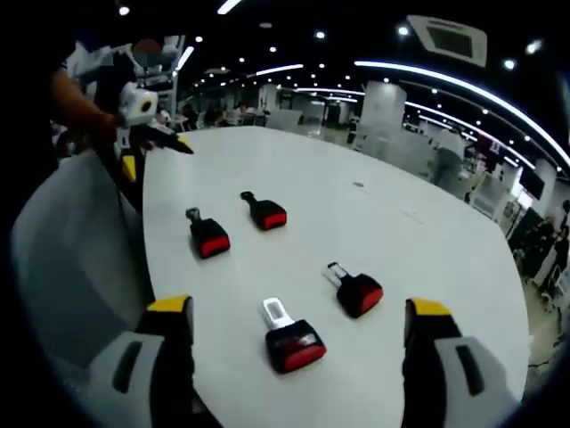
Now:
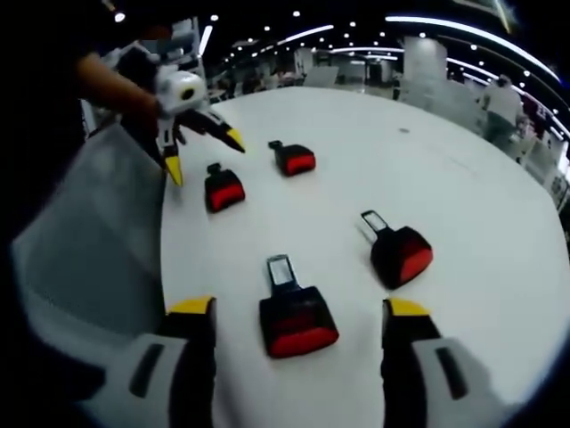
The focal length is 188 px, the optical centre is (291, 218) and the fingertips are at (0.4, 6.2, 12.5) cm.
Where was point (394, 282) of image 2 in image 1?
[356, 313]
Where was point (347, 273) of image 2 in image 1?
[321, 309]
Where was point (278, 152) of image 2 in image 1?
[251, 204]
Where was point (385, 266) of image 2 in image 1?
[348, 302]
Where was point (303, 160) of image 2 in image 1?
[277, 218]
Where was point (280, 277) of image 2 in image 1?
[275, 315]
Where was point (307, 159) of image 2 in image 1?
[281, 216]
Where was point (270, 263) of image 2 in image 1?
[264, 305]
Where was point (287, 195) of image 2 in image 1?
[264, 248]
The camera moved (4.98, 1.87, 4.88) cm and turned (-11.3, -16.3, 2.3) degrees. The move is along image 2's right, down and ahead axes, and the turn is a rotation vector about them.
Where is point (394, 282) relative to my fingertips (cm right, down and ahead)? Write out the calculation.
Same point in image 1: (356, 313)
Lens distortion: noticeable, but triangulation still works here
With the camera's turn undone = (356, 313) rotated by (11.3, 16.3, -2.3) degrees = (419, 277)
Disparity in x = 419 - 394 = 25 px
Pixels from centre = 419 - 291 = 128 px
Depth = (focal length × move right - pixels from centre × move ahead) / disparity = (188 × 4.98 - 128 × 4.88) / 25 = (936.24 - 624.64) / 25 = 311.6 / 25 = 12.5 cm
Right of the camera ≈ 8.1 cm
Down from the camera ≈ 5.0 cm
From the fingertips = (right, down, depth) - fingertips = (8.1, 5.0, 12.5) - (0.4, 6.2, 12.5) = (7.7, -1.2, 0.0) cm
If I closed now, would that point be between the fingertips? no
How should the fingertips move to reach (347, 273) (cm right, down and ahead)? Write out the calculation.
Same point in image 1: (321, 309)
Lens distortion: small
With the camera's turn undone = (321, 309) rotated by (11.3, 16.3, -2.3) degrees = (379, 270)
Disparity in x = 379 - 347 = 32 px
Pixels from centre = 379 - 291 = 88 px
Depth = (focal length × move right - pixels from centre × move ahead) / disparity = (188 × 4.98 - 88 × 4.88) / 32 = (936.24 - 429.44) / 32 = 506.8 / 32 = 15.8 cm
Right of the camera ≈ 5.1 cm
Down from the camera ≈ 4.9 cm
From the fingertips = (right, down, depth) - fingertips = (5.1, 4.9, 15.8) - (0.4, 6.2, 12.5) = (4.7, -1.3, 3.3) cm
If I closed now, would that point be between the fingertips? no
